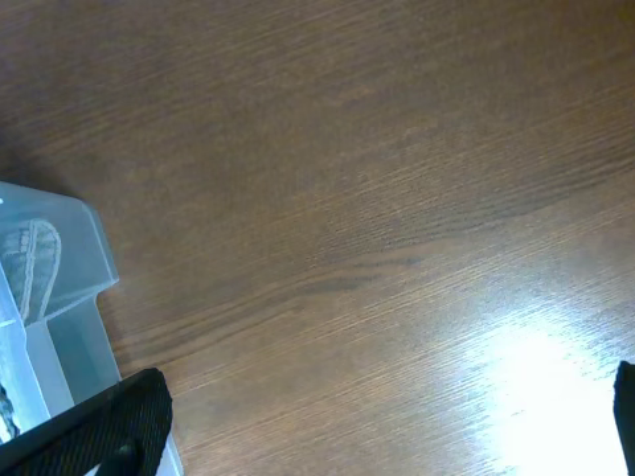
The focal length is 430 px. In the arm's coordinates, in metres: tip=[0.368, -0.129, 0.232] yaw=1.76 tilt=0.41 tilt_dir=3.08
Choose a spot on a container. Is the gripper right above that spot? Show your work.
Container: at (53, 355)
Going straight down, the gripper lands at: (343, 271)
Offset right in the image ≈ -0.146 m
Offset up in the image ≈ -0.029 m
Image right, in the arm's axes = (cos(yaw), sin(yaw)) = (cos(1.76), sin(1.76)) = (-0.188, 0.982)
Image up, in the arm's axes = (-sin(yaw), cos(yaw)) = (-0.982, -0.188)
Move = offset right · image right + offset up · image up = -0.146 · (-0.188, 0.982) + (-0.029) · (-0.982, -0.188) = (0.056, -0.138) m
New position = tip + move = (0.368, -0.129) + (0.056, -0.138) = (0.424, -0.267) m
Length of the move = √(0.056² + (-0.138)²) = 0.149 m
Lined up (within 0.02 m)? 0.149 ≥ 0.02, so no
